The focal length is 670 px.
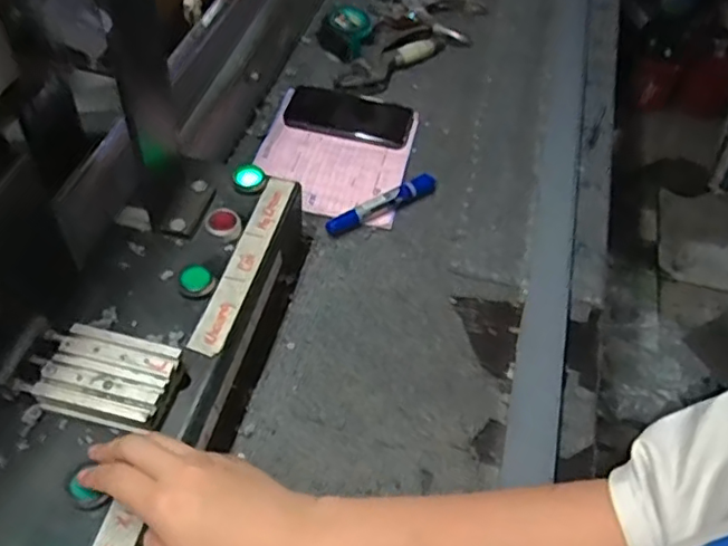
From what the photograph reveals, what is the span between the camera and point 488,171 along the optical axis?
2.475 ft

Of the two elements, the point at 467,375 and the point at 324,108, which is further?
the point at 324,108

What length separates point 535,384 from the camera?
1.920 ft

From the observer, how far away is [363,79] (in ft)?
2.697

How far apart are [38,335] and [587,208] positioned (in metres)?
0.555

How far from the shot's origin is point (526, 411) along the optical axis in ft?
1.862

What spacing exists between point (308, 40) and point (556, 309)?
492 mm

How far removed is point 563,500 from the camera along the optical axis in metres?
0.397

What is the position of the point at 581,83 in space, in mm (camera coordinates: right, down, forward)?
(280, -245, 869)

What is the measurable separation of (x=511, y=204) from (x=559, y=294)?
4.94 inches

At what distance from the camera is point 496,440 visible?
0.551 m

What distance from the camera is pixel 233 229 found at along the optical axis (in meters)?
0.562

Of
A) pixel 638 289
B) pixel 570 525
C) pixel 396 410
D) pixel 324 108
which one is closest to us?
pixel 570 525

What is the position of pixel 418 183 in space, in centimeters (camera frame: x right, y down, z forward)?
(5.8, -9.5, 71.5)

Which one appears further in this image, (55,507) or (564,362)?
(564,362)

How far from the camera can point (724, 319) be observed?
1.240 m

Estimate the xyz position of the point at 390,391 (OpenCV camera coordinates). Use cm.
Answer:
(2.3, 10.1, 57.4)

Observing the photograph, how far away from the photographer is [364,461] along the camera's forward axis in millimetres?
533

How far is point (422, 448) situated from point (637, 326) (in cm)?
130.6

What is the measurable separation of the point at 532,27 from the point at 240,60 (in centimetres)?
43.5

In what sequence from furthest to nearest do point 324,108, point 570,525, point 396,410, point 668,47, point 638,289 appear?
1. point 668,47
2. point 638,289
3. point 324,108
4. point 396,410
5. point 570,525

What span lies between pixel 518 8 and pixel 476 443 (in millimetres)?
688

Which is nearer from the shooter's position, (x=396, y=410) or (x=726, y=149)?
(x=396, y=410)
